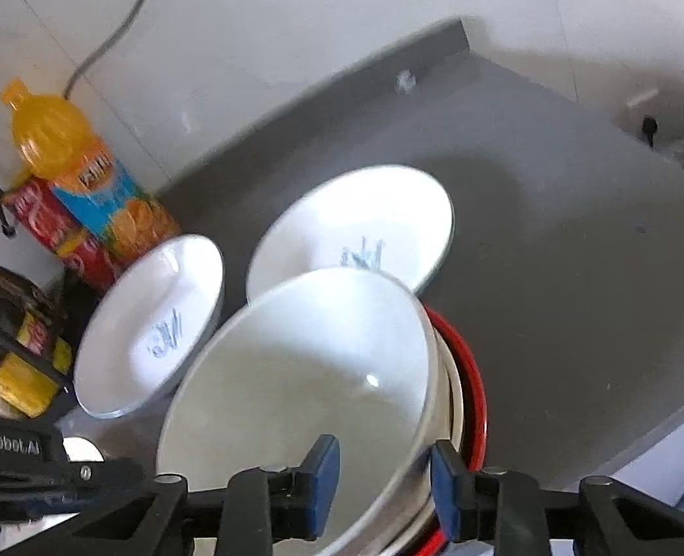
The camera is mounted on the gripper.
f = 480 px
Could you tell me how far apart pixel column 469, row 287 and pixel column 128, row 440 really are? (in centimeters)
Around 31.9 cm, point to point.
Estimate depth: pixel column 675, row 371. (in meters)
0.219 m.
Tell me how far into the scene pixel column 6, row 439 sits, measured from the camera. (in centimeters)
11.8 cm.
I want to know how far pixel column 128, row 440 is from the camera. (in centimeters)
Somewhere near 38.6 cm.
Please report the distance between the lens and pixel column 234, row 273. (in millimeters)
Depth: 459 mm.
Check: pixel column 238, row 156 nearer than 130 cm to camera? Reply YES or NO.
YES
